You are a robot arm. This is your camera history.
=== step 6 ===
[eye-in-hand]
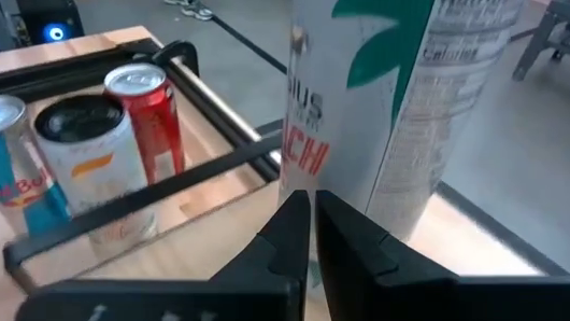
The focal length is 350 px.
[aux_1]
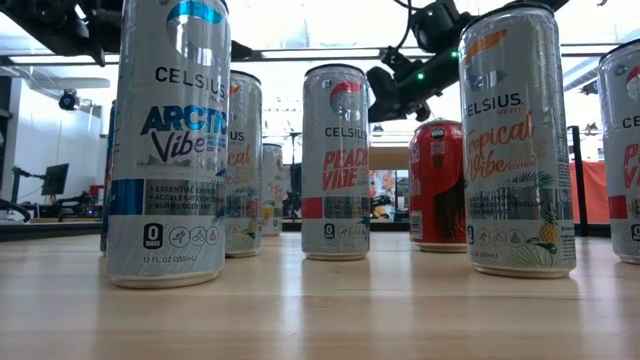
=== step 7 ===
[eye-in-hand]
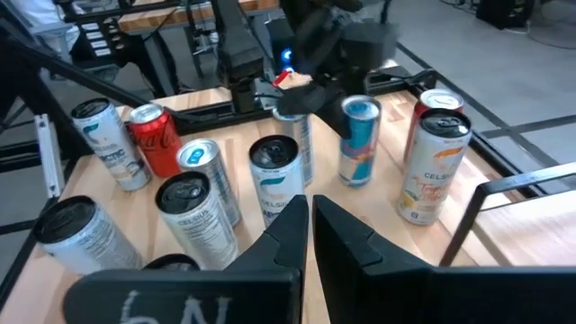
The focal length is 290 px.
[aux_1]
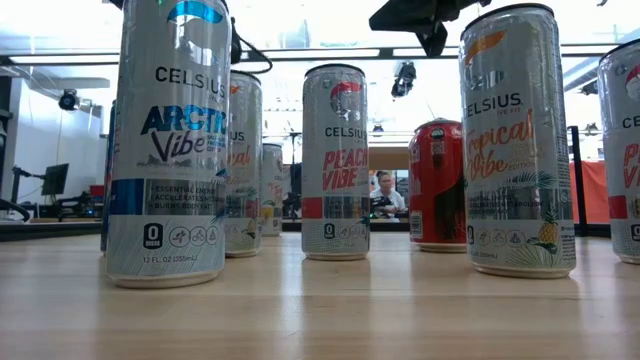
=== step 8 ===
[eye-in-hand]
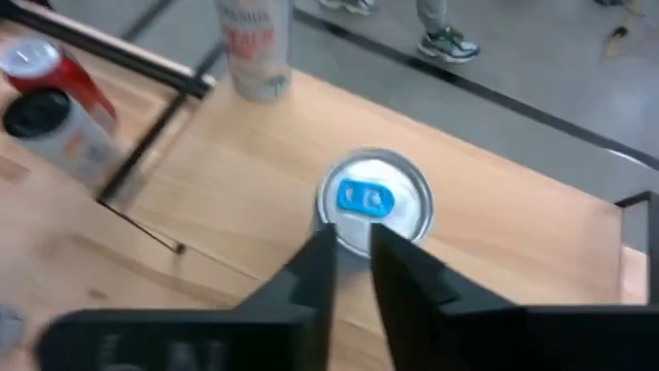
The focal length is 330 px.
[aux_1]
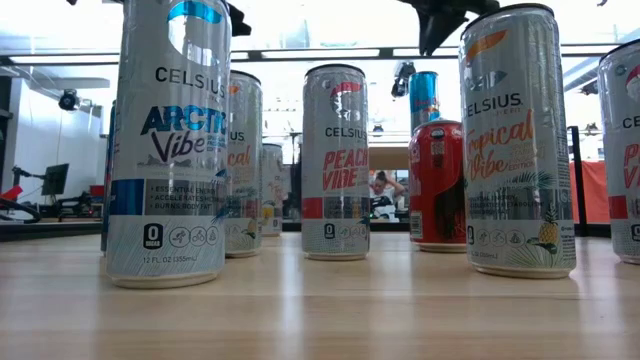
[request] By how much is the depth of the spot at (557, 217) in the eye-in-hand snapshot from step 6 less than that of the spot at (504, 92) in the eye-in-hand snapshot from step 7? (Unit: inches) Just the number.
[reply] 21.1
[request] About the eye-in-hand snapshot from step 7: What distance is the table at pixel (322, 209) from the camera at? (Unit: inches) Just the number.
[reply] 3.5
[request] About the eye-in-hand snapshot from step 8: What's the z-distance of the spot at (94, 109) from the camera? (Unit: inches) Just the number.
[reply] 15.9
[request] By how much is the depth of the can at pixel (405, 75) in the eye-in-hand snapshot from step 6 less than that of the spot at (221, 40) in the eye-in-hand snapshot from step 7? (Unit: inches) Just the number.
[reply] 17.3
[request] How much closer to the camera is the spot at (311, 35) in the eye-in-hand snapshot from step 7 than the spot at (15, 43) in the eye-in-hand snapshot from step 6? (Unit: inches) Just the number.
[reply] 37.3
